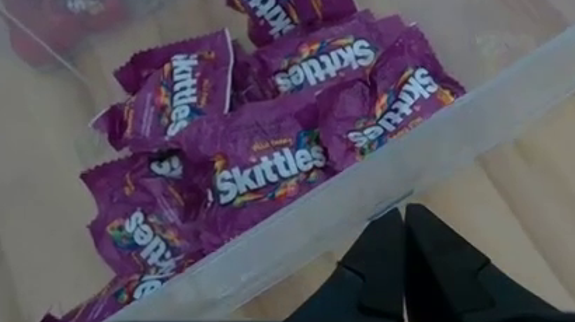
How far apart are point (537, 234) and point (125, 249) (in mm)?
207

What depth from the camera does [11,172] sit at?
11.77 inches

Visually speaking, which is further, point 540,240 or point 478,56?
point 478,56

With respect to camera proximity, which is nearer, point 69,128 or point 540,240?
point 540,240

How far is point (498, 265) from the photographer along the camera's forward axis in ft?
0.710

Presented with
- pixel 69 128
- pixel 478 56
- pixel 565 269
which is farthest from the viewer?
pixel 69 128

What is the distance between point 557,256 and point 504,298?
0.185 metres

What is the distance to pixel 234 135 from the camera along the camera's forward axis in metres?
0.219

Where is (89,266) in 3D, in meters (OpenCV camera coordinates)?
(-0.109, 0.058, 0.269)

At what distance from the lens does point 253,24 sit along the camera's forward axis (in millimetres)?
241

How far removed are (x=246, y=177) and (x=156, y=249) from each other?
2.38 inches

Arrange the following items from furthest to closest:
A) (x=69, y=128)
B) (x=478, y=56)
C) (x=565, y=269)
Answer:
(x=69, y=128) > (x=478, y=56) > (x=565, y=269)

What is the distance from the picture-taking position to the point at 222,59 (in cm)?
23.3

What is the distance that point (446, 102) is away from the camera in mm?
212

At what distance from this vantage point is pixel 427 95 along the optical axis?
8.44 inches

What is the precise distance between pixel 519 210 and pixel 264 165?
0.131m

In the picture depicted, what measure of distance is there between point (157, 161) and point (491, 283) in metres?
0.204

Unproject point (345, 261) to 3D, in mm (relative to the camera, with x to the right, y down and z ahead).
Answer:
(10, 17, 76)

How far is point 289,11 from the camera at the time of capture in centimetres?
23.9

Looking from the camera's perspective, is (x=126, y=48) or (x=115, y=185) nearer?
(x=115, y=185)

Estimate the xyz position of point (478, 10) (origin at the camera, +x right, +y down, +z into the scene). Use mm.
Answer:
(113, -89, 254)

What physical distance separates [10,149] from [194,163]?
0.147 meters

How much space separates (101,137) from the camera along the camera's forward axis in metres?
0.290
